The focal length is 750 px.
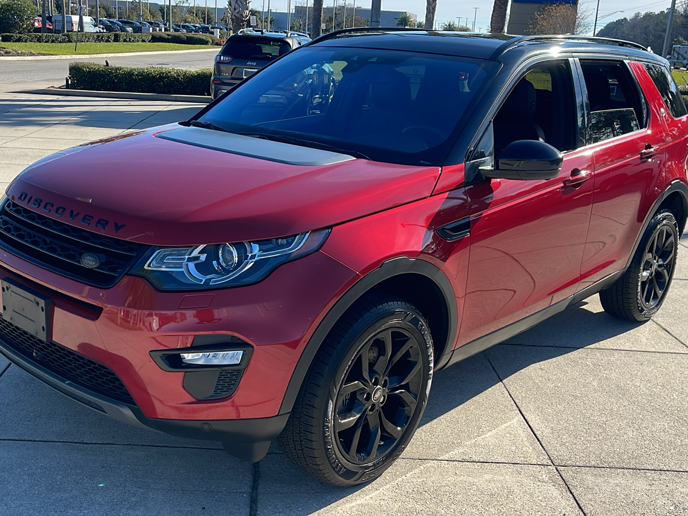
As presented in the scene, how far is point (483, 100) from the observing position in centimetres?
360

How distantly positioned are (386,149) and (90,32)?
5615 cm

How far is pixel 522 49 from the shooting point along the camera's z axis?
393 centimetres

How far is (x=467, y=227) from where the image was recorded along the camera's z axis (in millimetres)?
3349

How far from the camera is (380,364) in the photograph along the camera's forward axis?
3.11 m

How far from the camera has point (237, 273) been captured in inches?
104

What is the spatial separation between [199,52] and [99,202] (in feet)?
167

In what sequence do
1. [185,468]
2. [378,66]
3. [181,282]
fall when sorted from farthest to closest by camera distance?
[378,66] > [185,468] > [181,282]

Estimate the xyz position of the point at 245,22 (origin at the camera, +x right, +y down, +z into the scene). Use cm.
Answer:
(-387, -921, 2912)

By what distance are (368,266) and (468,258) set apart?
0.72 m

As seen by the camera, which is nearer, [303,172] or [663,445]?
[303,172]

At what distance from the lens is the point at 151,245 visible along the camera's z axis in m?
2.64

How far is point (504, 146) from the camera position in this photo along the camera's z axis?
13.1 feet

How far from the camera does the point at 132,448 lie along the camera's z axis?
11.0 ft

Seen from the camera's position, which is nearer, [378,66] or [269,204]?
[269,204]

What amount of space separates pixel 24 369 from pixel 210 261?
1.01 meters

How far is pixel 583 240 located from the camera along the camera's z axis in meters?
4.23

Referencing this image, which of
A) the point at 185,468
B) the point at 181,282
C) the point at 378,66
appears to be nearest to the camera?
the point at 181,282

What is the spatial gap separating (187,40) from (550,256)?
5894 cm

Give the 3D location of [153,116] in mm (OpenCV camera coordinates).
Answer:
(-3766, -2811, 14711)

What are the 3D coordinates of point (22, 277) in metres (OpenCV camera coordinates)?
(-1.29, 0.08, 2.97)

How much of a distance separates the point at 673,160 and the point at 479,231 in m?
2.45
